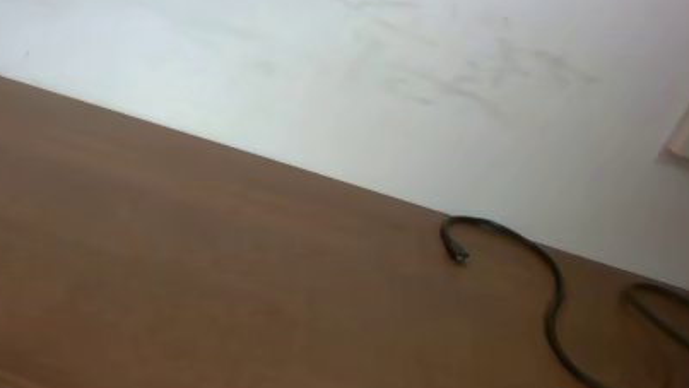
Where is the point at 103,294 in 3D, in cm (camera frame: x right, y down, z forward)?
(-15.9, 6.7, 34.7)

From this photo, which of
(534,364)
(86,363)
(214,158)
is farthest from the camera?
(214,158)

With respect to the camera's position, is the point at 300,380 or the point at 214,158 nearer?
the point at 300,380

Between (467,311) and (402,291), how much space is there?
58mm

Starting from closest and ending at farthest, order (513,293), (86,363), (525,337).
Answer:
(86,363) → (525,337) → (513,293)

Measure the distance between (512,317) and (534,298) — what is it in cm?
5.3

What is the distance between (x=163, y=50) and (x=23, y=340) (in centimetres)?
38.0

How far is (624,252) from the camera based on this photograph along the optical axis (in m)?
0.67

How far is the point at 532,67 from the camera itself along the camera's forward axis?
0.59 metres

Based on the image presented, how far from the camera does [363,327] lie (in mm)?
413

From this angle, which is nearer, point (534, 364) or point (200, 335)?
point (200, 335)

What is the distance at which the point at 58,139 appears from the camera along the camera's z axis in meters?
0.51

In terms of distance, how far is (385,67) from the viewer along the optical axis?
0.59 metres

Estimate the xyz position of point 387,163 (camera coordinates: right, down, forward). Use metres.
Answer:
(0.045, -0.034, 0.634)

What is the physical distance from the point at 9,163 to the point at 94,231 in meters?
0.12

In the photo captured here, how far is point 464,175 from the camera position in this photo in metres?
0.64

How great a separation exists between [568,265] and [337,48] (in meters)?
0.34

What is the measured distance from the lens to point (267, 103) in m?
0.61

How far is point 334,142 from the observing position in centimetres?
62.6

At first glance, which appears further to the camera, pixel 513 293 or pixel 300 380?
pixel 513 293

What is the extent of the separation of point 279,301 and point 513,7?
1.199 ft

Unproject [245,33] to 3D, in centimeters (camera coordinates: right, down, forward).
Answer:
(-10.5, -16.8, 57.8)

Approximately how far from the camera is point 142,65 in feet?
1.95
